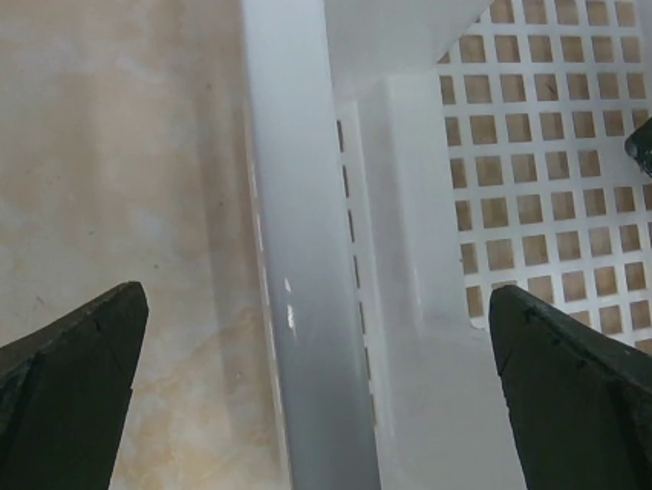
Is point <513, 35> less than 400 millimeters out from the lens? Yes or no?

yes

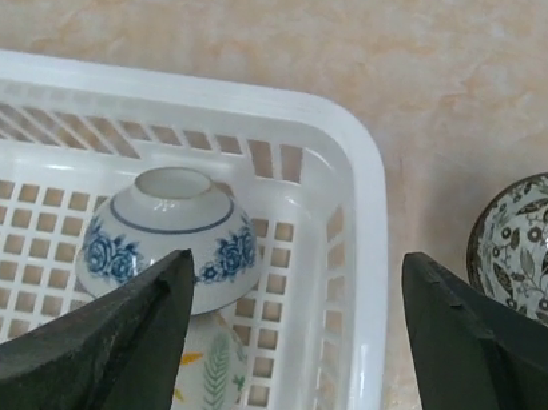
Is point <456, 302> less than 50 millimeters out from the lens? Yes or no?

no

